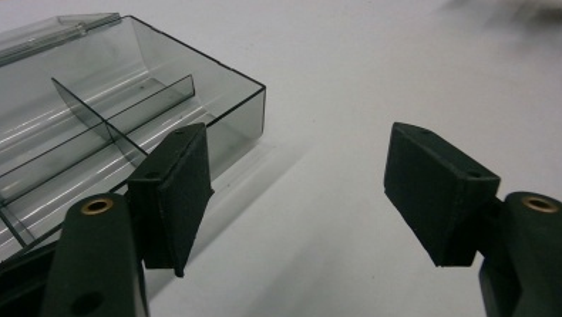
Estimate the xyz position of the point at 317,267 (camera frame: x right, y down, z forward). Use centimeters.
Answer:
(1.7, 5.0, 14.1)

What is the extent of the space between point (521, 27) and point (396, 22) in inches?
5.43

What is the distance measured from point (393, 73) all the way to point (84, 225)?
0.255m

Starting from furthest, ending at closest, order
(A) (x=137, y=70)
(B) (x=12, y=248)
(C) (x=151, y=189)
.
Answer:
(A) (x=137, y=70) → (B) (x=12, y=248) → (C) (x=151, y=189)

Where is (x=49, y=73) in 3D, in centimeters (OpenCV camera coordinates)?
(-14.2, -5.2, 18.5)

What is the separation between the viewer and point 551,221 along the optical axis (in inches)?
2.56

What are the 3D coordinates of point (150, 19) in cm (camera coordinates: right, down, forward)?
(-13.3, -14.2, 30.9)

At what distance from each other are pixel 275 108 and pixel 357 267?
0.122 meters

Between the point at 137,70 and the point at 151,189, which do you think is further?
the point at 137,70

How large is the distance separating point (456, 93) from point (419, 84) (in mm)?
29

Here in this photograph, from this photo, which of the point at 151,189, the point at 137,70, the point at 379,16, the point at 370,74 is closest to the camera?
the point at 151,189

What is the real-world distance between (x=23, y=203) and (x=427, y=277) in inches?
7.91

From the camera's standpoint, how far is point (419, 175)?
0.088m

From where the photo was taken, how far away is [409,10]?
1.175ft

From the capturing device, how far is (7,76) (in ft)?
0.554

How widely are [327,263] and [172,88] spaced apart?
135mm

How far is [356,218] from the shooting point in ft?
0.528

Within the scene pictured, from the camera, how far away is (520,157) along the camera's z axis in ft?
0.656

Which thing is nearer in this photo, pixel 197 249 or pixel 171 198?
pixel 171 198

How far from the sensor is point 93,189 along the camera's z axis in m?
0.163

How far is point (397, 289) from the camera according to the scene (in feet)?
0.448

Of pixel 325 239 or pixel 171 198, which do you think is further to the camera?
pixel 325 239

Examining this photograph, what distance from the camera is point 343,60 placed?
272 mm
